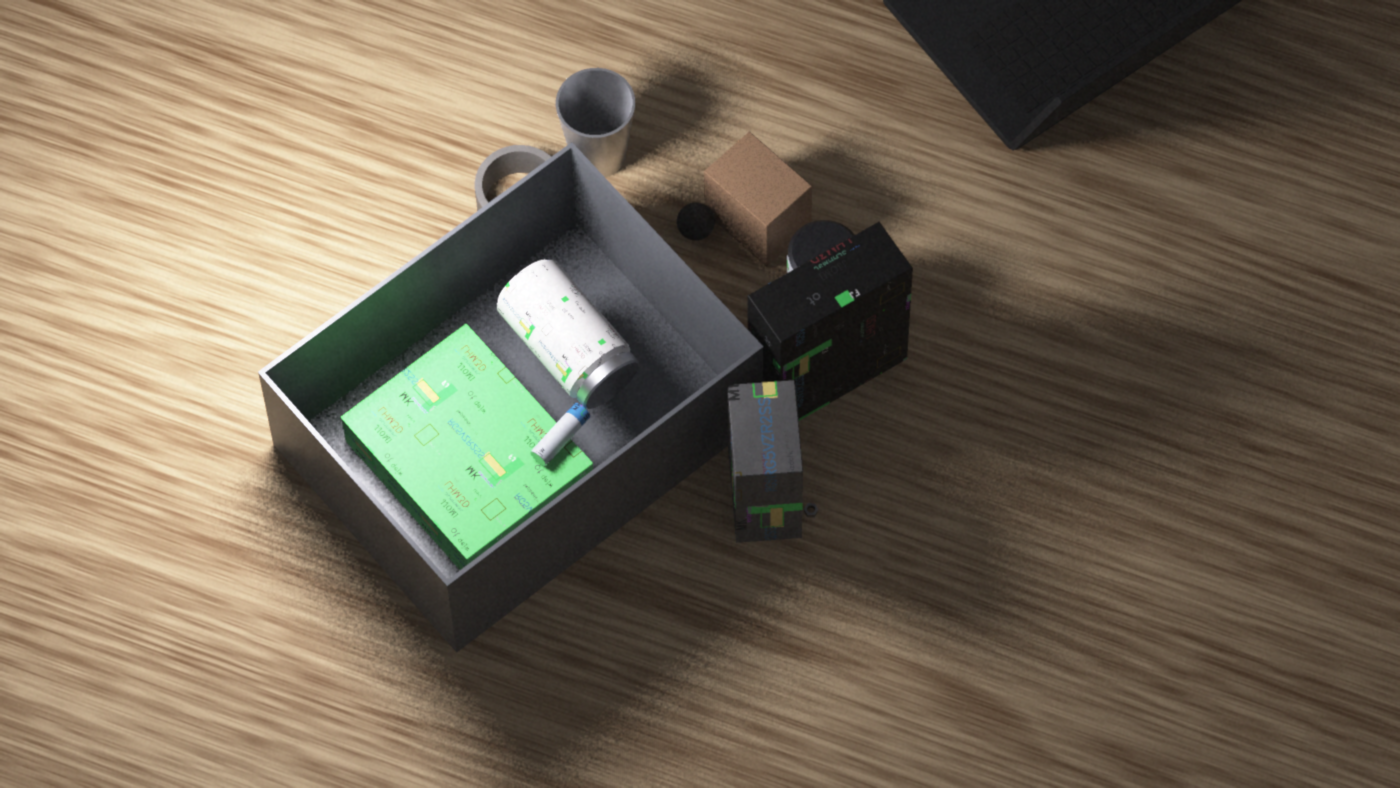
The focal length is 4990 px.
Compute the depth of the box at 835,319 in camera coordinates. In metres, please. Round it. Tell me briefly.
Answer:
Maybe 4.9 metres.
Find the real distance, not the image one, between the battery at 560,434 and the cup at 597,116. In metres, please. Round it. Tell me briefly.
Answer:
About 0.4 metres, straight-line.
From where this photo was taken, how far away is the battery at 560,434? In metres, please. Round it. Answer in a sentence.
Answer:
The camera is 5.0 metres from the battery at 560,434.
Checking: how far is the cup at 597,116 from my camera right now? In metres, please. Round it. Answer in a sentence.
Answer:
The camera is 5.2 metres from the cup at 597,116.
